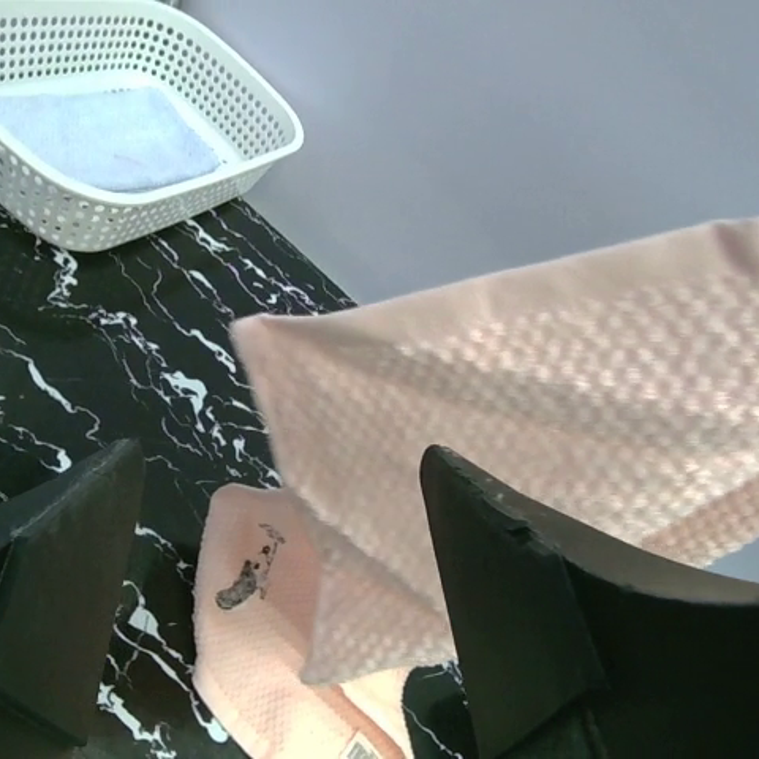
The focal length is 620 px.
What's the horizontal offset of the small black drawing from the tool tip in this view?
Answer:
26 mm to the left
Distance from the jaw tips to the small black drawing along the approach axis?
Answer:
around 89 mm
